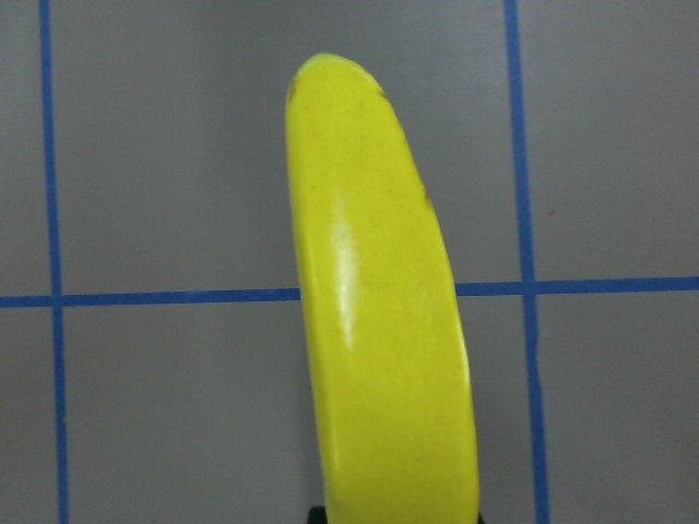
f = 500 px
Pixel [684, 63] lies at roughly 37.2 cm from the camera.
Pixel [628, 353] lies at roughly 37.3 cm from the camera.
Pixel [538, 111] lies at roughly 38.6 cm from the camera.
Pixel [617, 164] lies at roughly 37.7 cm from the camera.
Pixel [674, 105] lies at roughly 37.2 cm from the camera.
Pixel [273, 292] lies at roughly 41.2 cm from the camera.
